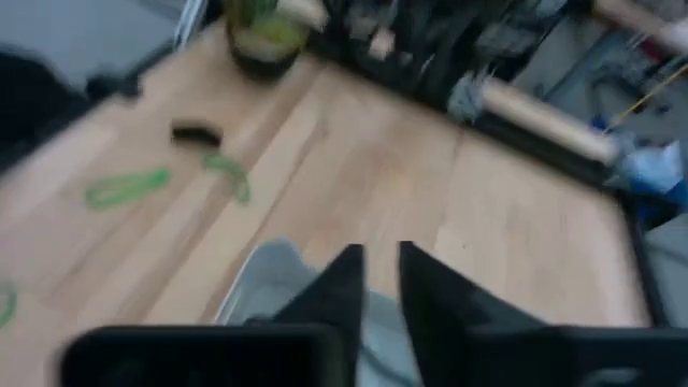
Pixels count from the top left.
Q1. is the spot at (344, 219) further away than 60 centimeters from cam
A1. nope

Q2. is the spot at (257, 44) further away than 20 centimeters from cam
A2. yep

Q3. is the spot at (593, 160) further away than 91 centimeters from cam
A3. nope

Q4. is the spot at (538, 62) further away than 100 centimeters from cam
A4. yep

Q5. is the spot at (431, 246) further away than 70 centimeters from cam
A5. nope

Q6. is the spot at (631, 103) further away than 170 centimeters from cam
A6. yep

